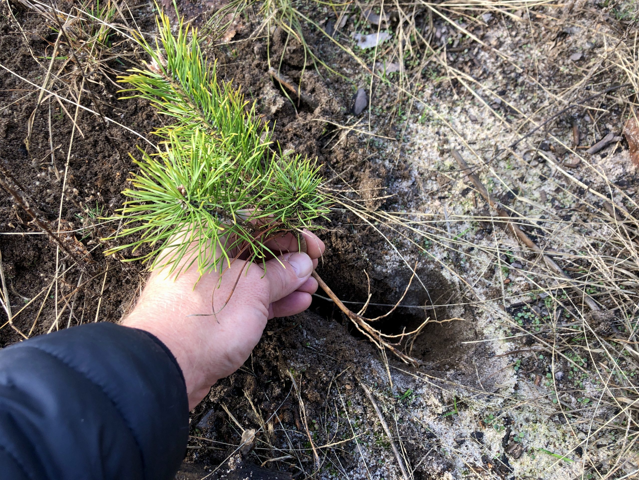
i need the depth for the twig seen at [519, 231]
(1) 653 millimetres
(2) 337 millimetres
(2) 337 millimetres
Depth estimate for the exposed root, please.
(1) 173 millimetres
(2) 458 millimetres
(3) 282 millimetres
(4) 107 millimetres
(3) 282 millimetres
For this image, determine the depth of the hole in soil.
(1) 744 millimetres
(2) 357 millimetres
(2) 357 millimetres
